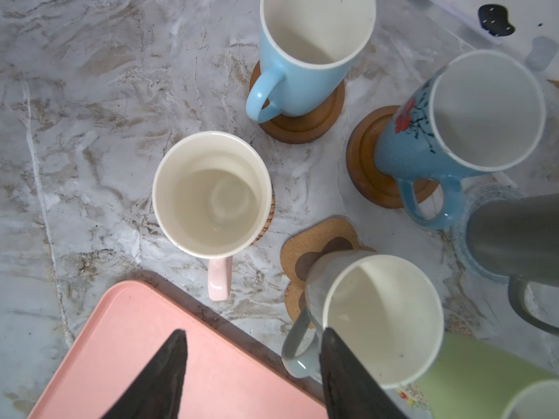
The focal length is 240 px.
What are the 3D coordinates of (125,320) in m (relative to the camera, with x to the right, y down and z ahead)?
(-0.166, 0.111, 0.237)

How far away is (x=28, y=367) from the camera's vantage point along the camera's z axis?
0.731 ft

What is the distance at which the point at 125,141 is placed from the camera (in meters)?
0.250

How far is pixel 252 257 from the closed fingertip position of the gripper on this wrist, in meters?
0.168

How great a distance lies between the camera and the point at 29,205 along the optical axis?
23.2 cm

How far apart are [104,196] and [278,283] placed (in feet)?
0.707

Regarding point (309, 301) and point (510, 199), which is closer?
point (309, 301)

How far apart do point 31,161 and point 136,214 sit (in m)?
0.132

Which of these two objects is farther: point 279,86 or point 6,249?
point 6,249

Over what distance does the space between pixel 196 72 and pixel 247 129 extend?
0.087m

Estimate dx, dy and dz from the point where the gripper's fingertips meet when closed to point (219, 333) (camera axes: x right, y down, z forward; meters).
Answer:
(-0.054, 0.072, 0.148)

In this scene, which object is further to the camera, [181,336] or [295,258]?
[295,258]

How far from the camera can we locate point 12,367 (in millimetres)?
221

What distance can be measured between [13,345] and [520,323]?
0.559 metres

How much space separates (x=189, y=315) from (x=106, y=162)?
0.603ft

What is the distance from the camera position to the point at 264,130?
0.268 meters

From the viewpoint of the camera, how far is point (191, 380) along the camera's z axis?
243 mm

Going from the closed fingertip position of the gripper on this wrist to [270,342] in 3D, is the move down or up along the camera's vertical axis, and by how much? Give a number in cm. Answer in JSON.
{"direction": "down", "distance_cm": 8.6}

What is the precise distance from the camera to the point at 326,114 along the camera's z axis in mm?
273

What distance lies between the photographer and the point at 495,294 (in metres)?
0.298

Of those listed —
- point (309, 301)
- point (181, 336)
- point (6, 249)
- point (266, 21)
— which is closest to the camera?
point (181, 336)

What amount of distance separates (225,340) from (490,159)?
0.271 meters

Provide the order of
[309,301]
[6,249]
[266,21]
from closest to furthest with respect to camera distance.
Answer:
[266,21]
[309,301]
[6,249]

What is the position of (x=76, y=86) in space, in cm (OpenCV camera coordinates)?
(-23.5, -13.2, 24.6)

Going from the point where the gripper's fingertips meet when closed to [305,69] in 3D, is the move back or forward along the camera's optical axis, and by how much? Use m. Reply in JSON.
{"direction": "forward", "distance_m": 0.072}

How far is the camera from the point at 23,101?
9.32 inches

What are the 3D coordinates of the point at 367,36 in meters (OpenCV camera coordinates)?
(0.060, -0.112, 0.171)
